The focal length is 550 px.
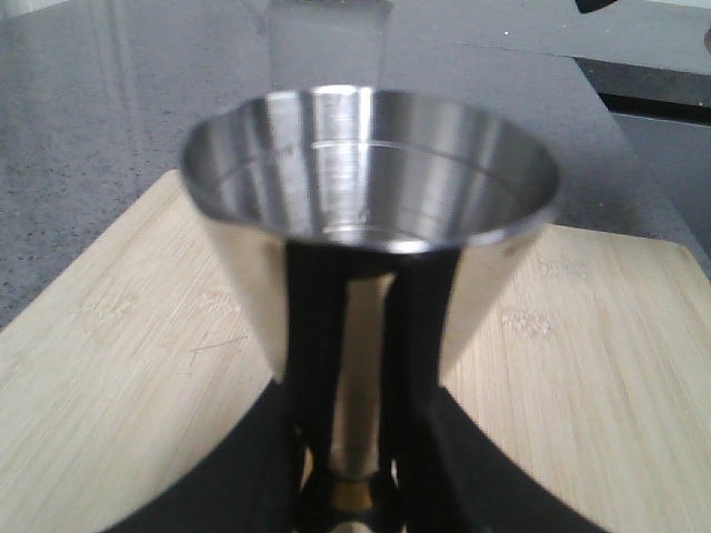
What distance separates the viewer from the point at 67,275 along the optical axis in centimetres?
21.8

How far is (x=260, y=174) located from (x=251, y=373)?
0.117 m

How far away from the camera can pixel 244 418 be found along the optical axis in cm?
8.6

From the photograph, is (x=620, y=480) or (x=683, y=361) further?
(x=683, y=361)

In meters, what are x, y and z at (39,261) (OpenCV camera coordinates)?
(-0.146, 0.008, 0.254)

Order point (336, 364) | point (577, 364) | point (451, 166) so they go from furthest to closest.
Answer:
point (577, 364), point (451, 166), point (336, 364)

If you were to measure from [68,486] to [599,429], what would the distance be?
0.521ft

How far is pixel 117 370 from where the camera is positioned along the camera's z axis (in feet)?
0.594

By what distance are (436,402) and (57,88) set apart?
1.485 feet

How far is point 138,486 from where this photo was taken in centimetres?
14.9

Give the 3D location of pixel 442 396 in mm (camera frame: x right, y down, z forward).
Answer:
(14, 26, 92)

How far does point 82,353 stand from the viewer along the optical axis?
0.185 meters

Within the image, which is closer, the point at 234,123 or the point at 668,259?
the point at 234,123

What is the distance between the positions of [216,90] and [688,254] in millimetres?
368

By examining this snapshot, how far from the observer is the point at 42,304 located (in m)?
0.203

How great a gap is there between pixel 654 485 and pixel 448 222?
12.5 cm

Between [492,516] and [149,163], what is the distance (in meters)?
0.328

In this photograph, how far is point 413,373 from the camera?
0.070 metres

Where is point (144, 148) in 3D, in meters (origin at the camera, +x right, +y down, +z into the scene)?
(-0.139, -0.063, 0.362)

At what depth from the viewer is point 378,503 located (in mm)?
93

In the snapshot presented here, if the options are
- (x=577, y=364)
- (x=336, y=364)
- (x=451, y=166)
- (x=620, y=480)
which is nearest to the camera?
(x=336, y=364)

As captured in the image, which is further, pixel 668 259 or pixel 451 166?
pixel 668 259

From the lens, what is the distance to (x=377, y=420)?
78 millimetres
